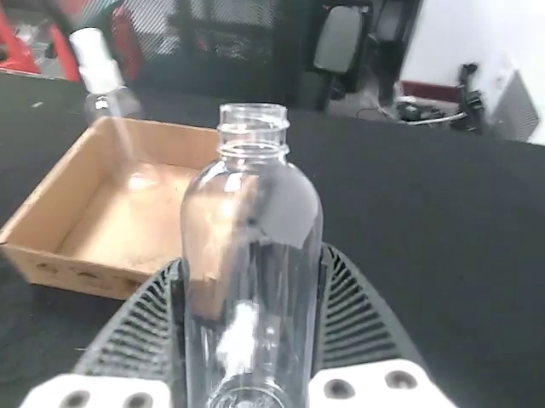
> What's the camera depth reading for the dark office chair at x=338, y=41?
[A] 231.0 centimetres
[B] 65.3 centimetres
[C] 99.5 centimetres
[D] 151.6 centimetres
[B]
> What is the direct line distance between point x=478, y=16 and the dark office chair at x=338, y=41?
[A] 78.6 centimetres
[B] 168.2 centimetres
[A]
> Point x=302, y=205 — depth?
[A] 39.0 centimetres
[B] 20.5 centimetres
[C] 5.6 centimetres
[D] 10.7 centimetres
[D]
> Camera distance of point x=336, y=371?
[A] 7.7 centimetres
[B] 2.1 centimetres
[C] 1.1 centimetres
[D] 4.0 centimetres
[A]
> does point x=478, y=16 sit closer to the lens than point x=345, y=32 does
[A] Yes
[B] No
[B]
